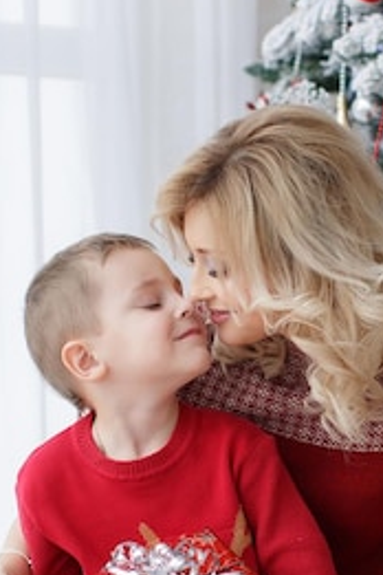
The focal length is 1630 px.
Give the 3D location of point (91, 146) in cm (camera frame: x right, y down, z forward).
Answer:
(-20, -28, 331)

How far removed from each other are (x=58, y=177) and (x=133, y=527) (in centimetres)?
146

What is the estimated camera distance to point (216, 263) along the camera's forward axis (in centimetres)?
210

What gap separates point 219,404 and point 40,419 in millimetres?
1096

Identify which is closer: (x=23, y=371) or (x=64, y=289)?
(x=64, y=289)

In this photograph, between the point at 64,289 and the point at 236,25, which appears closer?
the point at 64,289

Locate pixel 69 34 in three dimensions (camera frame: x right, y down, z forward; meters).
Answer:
(-0.25, -0.51, 3.34)

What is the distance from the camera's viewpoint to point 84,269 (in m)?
2.02

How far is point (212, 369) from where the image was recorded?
2.23 m

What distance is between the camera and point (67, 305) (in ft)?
6.62

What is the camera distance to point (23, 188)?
3.24 metres

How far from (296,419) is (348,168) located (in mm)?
345

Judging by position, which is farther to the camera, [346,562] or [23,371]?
[23,371]

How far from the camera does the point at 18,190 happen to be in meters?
3.24

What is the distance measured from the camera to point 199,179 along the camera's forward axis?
2.14 metres

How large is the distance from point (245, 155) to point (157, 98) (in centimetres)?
135

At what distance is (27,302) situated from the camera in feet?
6.80

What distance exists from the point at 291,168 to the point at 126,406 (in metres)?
0.37

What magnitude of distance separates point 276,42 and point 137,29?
49cm

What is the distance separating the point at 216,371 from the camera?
7.29ft

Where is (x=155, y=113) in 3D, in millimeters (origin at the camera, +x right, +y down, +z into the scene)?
(-75, -362, 3421)
